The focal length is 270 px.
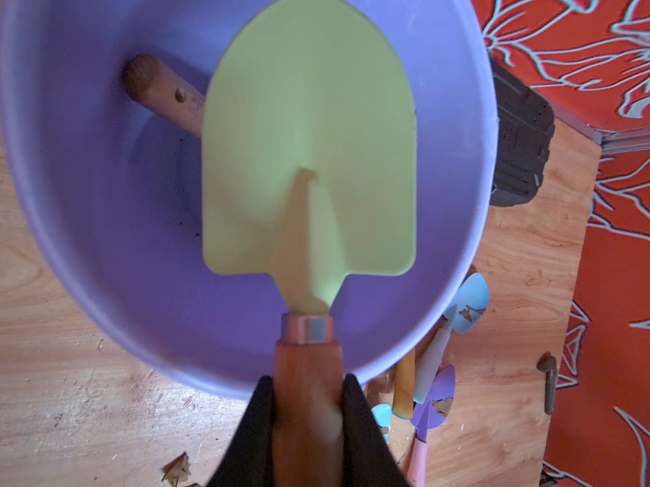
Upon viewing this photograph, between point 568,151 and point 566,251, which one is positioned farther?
point 566,251

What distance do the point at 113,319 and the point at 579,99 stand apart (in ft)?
2.407

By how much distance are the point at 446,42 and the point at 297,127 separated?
0.131 metres

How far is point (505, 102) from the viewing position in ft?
1.112

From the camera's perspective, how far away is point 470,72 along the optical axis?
0.161 m

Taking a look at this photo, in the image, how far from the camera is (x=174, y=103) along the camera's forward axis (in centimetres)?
14.2

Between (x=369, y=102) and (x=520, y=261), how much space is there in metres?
0.543

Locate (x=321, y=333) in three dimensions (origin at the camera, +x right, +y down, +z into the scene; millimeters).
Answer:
(-1, 23, 76)

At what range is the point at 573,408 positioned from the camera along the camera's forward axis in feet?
2.206

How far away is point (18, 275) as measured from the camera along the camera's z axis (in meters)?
0.193

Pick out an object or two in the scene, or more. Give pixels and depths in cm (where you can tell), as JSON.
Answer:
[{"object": "lavender bucket", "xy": [99, 202]}, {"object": "pale green hand trowel", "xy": [308, 160], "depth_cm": 8.7}]

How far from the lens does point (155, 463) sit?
25.8 cm

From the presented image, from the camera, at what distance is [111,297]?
91mm

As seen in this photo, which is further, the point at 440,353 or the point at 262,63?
the point at 440,353

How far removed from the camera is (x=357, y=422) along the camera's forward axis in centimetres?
7.5

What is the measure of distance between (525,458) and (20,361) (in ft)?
2.688

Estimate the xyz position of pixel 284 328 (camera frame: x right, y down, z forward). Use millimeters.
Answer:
(-12, 22, 77)
